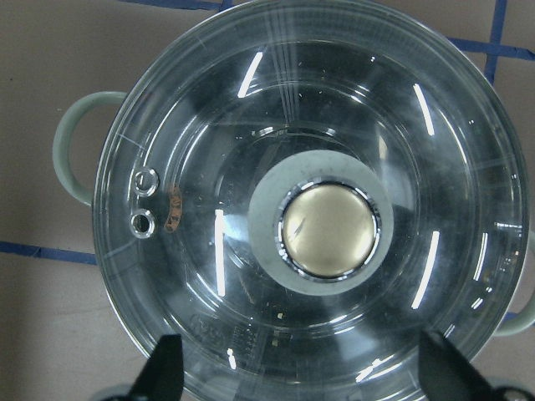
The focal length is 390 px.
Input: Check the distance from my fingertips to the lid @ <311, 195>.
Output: around 0.060 meters
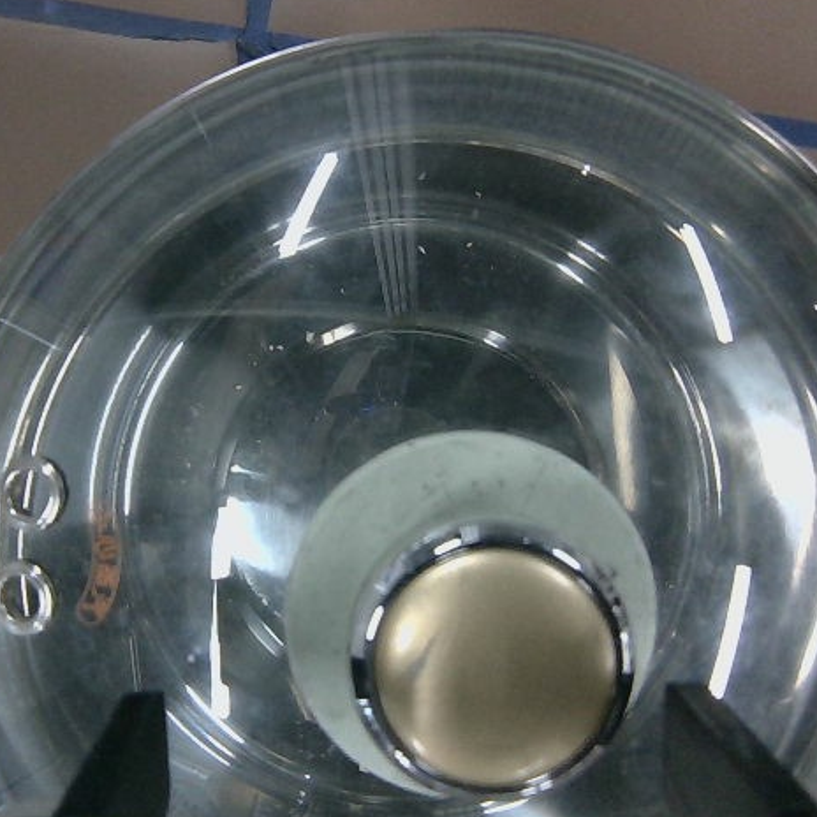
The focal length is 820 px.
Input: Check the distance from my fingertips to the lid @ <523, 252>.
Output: around 0.140 meters
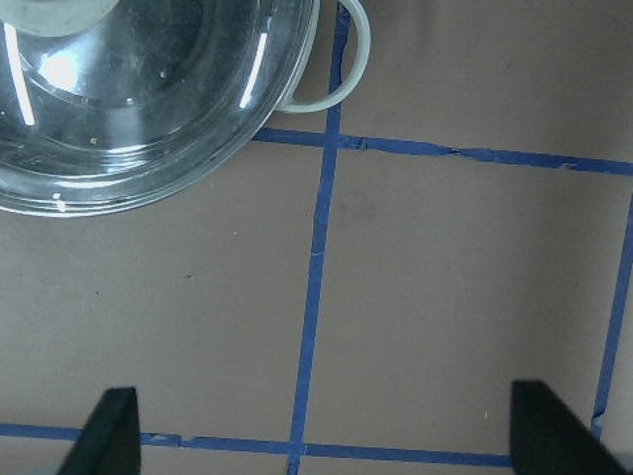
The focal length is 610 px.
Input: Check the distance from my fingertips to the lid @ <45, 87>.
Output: around 0.264 meters
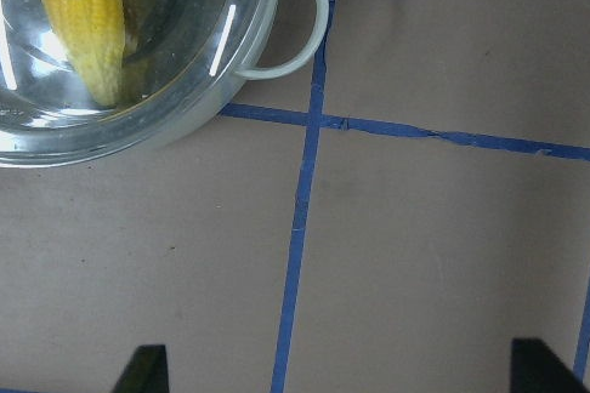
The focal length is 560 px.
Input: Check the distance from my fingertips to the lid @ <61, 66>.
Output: around 0.270 meters
